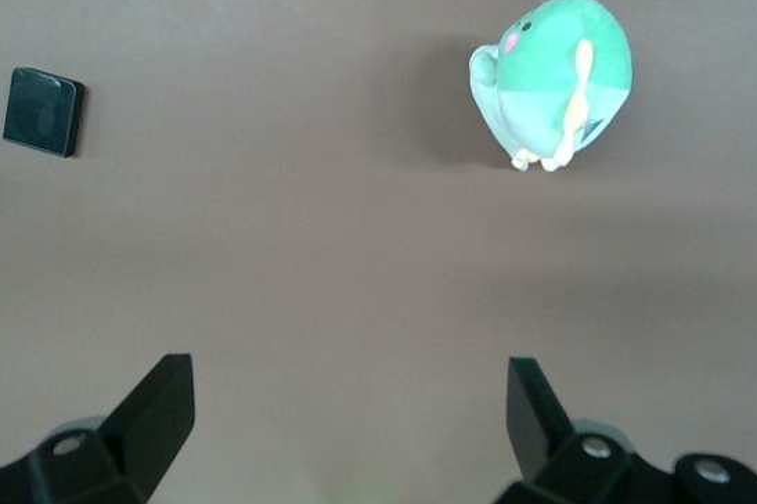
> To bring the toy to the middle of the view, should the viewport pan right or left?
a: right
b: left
a
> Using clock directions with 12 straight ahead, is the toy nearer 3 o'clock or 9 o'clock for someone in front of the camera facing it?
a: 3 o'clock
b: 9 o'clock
b
